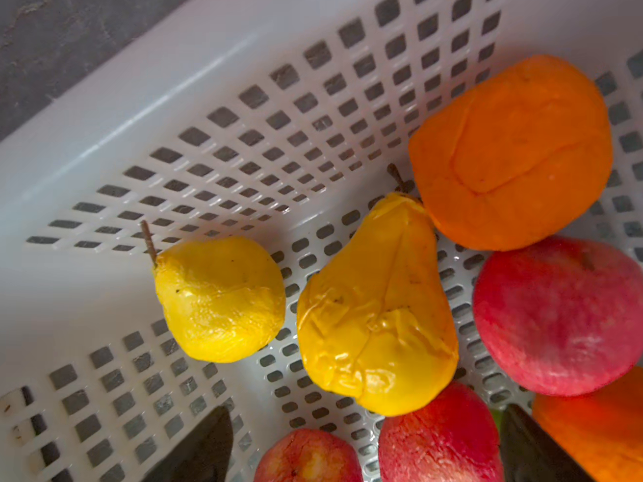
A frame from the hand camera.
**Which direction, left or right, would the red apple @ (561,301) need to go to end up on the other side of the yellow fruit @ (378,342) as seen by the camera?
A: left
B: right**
A

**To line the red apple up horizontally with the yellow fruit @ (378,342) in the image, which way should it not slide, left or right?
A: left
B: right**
B

